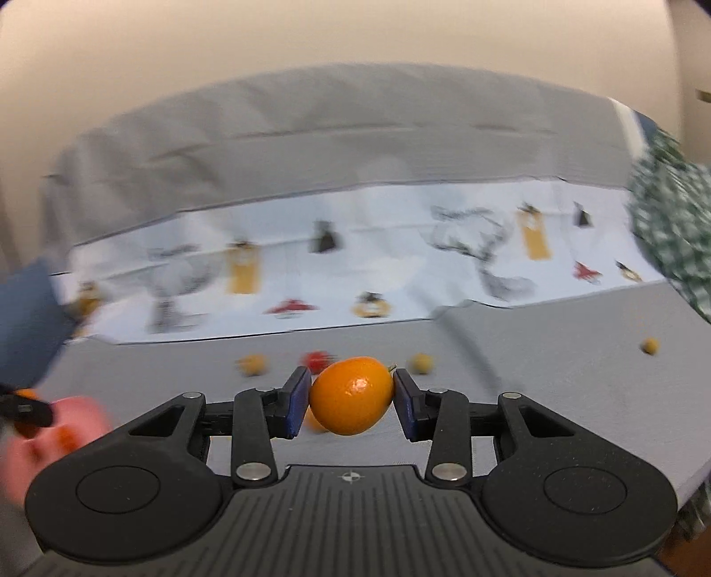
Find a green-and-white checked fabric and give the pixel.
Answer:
[670, 213]

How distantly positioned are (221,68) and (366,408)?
844 millimetres

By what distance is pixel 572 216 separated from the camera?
2.096 feet

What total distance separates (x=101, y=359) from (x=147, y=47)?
2.554 feet

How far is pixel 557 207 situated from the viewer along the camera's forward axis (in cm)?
64.1

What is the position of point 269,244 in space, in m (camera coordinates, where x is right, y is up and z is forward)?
(-0.166, 0.105, 0.639)

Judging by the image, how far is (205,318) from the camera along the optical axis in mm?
559

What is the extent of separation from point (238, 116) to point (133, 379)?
526mm

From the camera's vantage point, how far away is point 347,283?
613 millimetres

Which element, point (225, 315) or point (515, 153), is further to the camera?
point (515, 153)

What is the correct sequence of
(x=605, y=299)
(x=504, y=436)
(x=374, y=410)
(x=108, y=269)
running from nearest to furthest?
(x=504, y=436) → (x=374, y=410) → (x=605, y=299) → (x=108, y=269)

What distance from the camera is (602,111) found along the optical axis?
25.63 inches

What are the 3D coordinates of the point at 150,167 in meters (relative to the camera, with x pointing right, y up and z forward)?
(-0.420, 0.269, 0.559)

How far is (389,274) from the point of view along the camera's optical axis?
0.618 m

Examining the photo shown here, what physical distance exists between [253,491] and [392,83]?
29.37 inches

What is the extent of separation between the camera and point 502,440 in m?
0.076

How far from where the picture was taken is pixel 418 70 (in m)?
0.600

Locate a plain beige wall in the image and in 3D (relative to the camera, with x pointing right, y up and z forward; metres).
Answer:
(310, 40), at (-0.102, 0.622, 0.621)

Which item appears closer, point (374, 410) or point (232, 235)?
point (374, 410)
